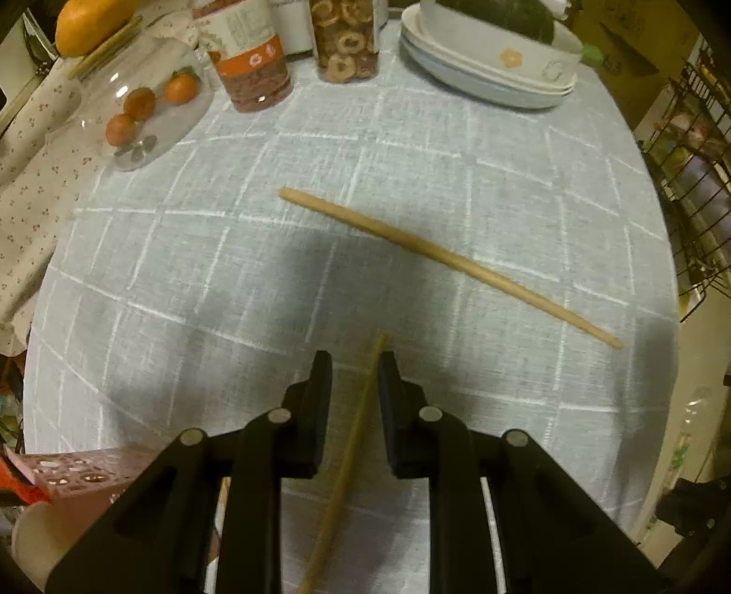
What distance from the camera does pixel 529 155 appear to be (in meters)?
0.169

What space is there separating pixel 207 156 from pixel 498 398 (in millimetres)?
254

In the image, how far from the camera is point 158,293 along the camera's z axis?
0.151 meters

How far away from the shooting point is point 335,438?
5.02 inches

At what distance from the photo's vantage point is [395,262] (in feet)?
0.494

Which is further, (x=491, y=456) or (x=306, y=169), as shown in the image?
(x=306, y=169)

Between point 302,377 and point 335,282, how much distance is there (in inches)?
2.03

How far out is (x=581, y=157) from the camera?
0.169 metres

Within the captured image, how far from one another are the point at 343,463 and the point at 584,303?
16.5cm

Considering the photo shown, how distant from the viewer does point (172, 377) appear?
137 mm

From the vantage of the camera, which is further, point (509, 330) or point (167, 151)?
point (167, 151)

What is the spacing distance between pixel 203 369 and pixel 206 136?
0.610ft

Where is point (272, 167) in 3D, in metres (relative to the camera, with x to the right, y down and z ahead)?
(-0.061, -0.086, 0.171)

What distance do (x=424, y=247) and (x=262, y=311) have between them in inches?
3.64

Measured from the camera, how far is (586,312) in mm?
138

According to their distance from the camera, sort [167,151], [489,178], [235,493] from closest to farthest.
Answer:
[235,493] < [489,178] < [167,151]

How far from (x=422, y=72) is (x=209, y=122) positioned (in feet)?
0.642

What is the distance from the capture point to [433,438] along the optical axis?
0.228 feet

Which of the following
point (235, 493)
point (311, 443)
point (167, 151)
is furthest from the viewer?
point (167, 151)

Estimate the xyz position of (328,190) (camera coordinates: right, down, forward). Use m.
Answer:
(-0.022, -0.064, 0.163)

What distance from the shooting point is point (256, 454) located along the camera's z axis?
0.202ft

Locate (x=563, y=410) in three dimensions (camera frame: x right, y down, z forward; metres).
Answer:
(0.112, 0.065, 0.125)
